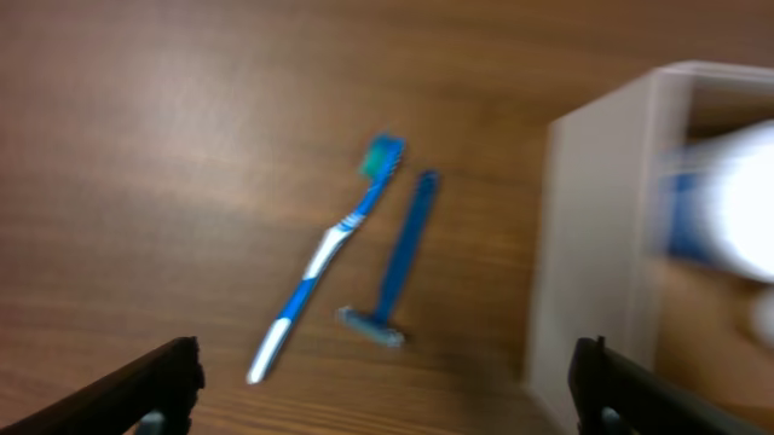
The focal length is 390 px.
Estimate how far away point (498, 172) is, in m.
0.265
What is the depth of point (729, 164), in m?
0.184
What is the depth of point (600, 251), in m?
0.195
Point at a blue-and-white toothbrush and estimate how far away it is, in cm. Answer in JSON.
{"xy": [385, 150], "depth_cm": 25.4}
